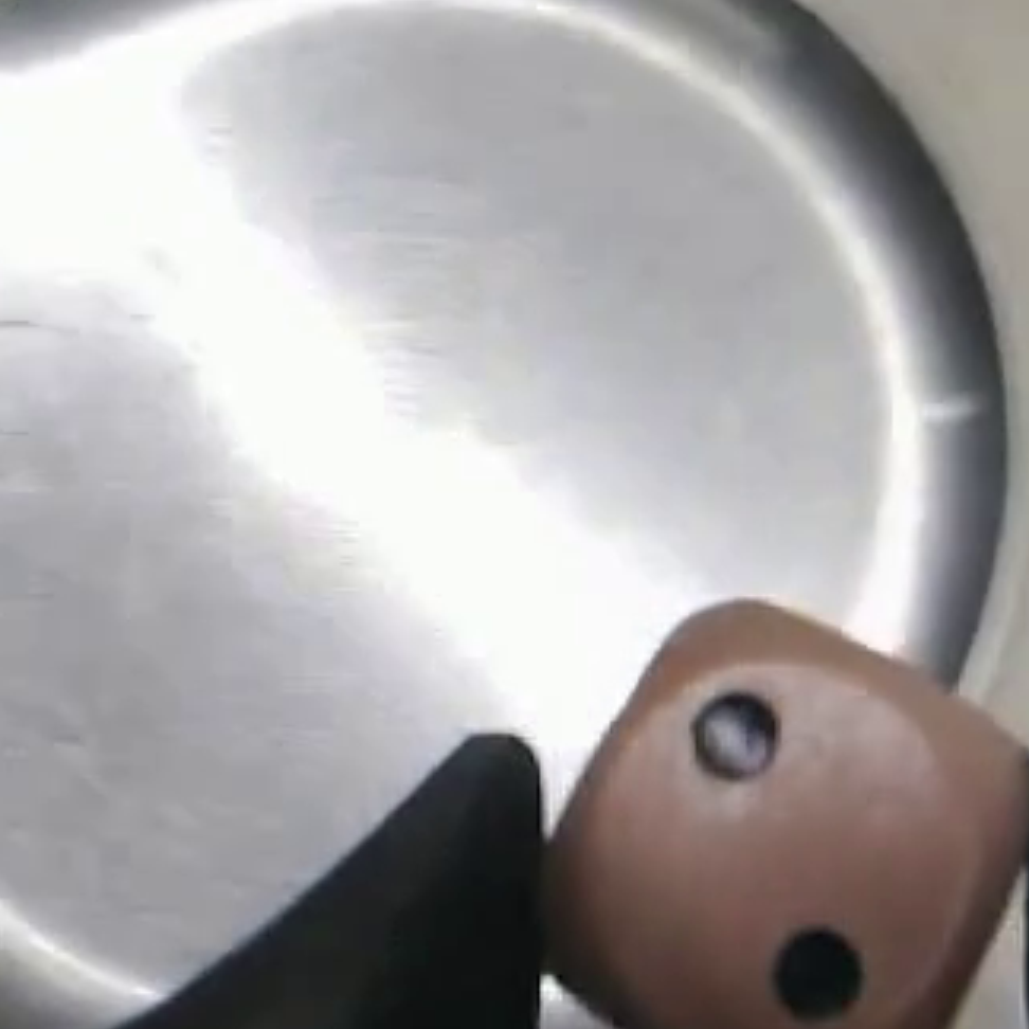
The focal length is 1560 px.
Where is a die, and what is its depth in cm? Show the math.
Pixel: (786, 859)
Endpoints: (593, 766), (979, 959)
Apparent size = sqrt((979 - 593)**2 + (959 - 766)**2) = 432 px
Physical size ~ 2.9 cm
Distance = focal length * physical size / apparent size = 1560 * 2.9 / 432 = 10.5 cm
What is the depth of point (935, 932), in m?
0.104
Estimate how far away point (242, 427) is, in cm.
31.6
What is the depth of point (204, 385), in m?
0.318
